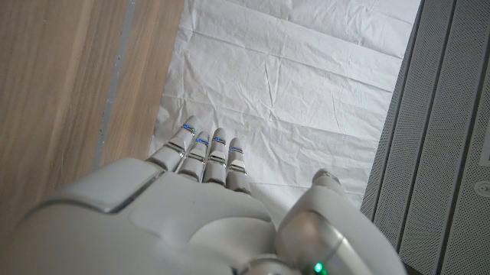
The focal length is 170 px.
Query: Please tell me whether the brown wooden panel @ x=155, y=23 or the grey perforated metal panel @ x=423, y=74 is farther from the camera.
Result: The grey perforated metal panel
